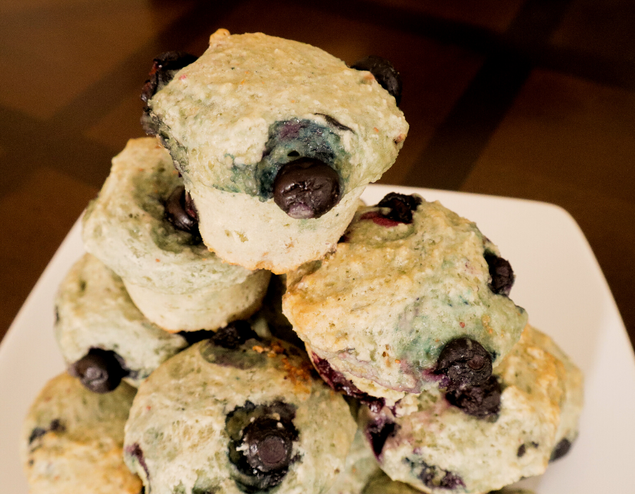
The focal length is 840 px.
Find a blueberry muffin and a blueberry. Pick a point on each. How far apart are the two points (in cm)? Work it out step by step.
Blueberry muffin: pixel (274, 142), depth ≈ 14.2 cm
Blueberry: pixel (160, 82), depth ≈ 15.9 cm
Offset across the image ≈ 2.6 cm
Depth offset = 15.9 - 14.2 = 1.7 cm
Total distance = √(offset across the image² + depth offset²) = √(2.6² + 1.7²) = 3.1 cm
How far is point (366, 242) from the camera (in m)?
0.169
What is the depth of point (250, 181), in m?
0.144
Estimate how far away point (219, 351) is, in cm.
18.6
